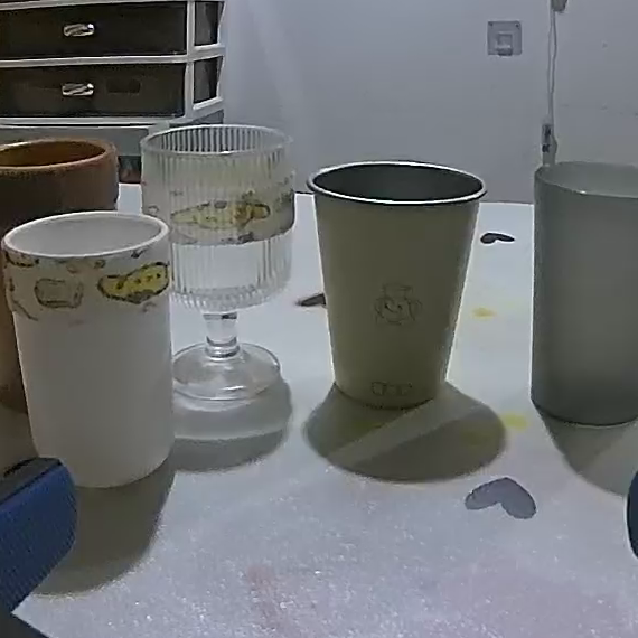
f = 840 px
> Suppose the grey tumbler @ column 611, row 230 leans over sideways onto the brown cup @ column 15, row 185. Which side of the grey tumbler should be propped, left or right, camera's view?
Left
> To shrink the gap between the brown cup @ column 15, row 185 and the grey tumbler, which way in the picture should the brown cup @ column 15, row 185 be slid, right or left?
Right
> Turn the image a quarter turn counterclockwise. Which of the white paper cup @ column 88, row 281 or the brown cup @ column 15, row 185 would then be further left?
The brown cup
